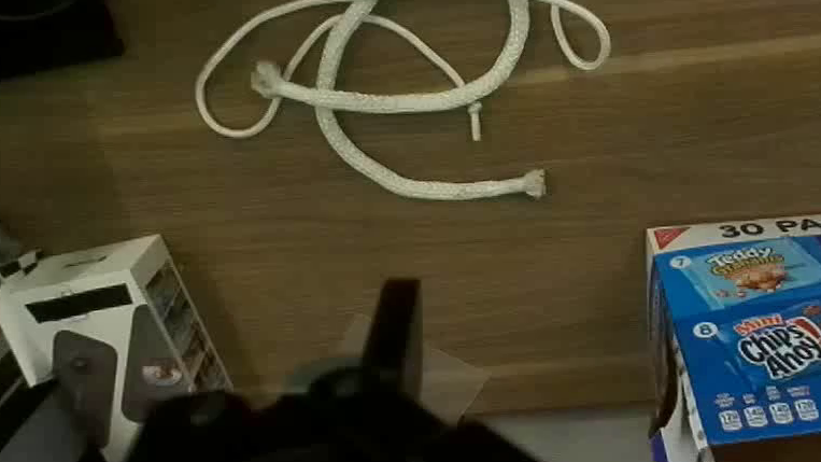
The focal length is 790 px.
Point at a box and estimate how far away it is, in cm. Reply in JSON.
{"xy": [93, 308], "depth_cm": 63.2}
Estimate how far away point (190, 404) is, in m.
0.106
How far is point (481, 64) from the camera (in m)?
0.591
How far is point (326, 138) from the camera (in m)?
0.616
